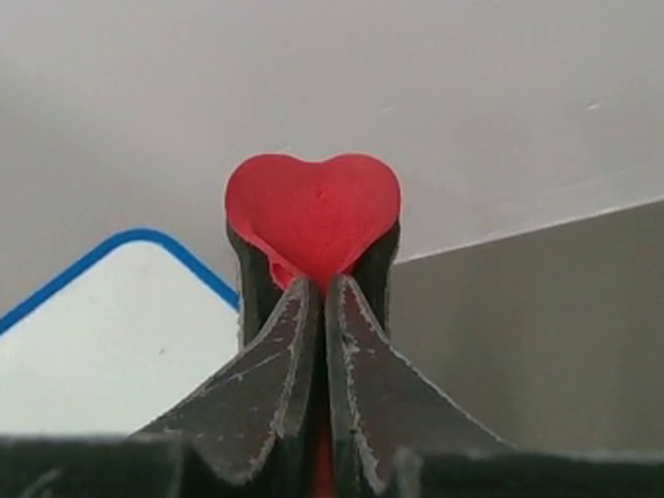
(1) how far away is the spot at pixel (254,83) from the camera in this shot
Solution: 39.9 centimetres
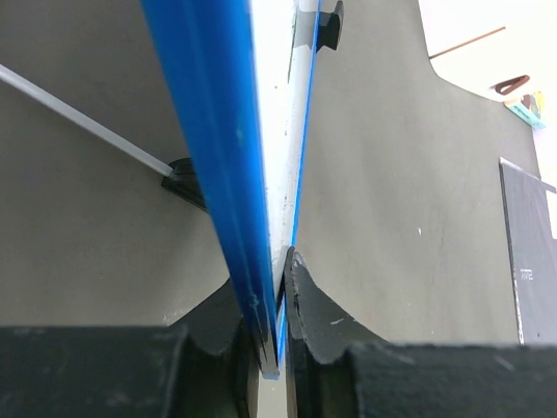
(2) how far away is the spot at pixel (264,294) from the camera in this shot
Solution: 8.2 centimetres
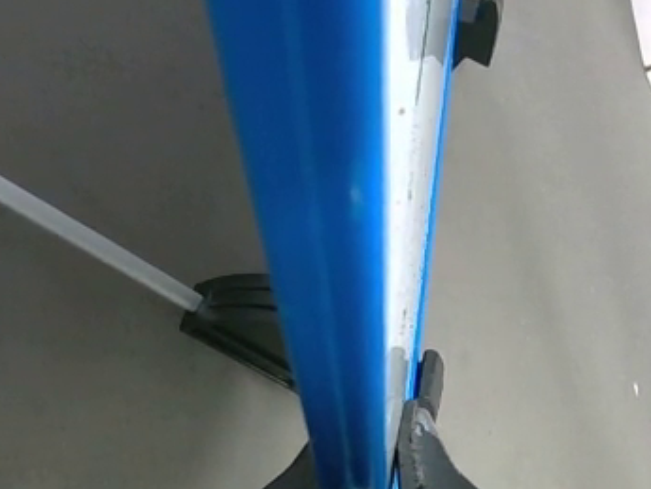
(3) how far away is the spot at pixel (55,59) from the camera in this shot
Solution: 18.0 centimetres
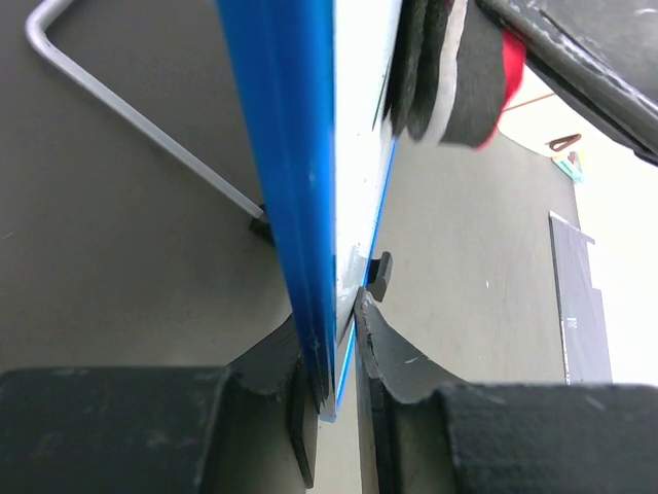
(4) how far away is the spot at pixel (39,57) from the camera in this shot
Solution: 12.3 centimetres
